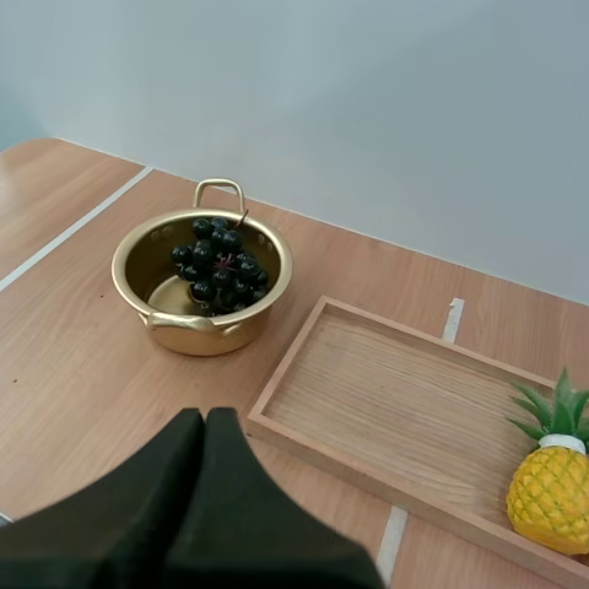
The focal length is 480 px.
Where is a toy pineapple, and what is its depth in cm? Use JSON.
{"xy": [558, 496], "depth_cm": 30.3}
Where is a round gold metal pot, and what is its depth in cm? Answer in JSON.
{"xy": [147, 281], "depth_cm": 49.2}
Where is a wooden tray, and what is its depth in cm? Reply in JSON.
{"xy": [382, 404], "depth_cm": 41.2}
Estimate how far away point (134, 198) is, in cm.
63.2
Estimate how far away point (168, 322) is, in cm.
36.0
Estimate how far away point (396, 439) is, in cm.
38.8
